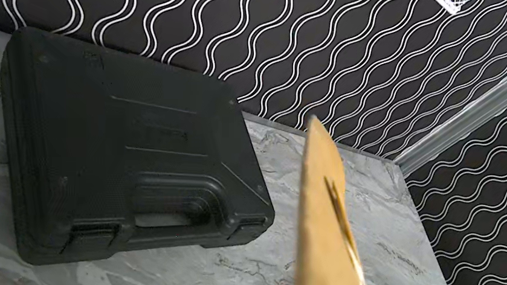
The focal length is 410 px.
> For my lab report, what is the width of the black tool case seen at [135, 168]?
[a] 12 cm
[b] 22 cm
[b]
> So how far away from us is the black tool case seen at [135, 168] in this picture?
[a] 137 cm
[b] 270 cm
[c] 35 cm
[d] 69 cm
[c]
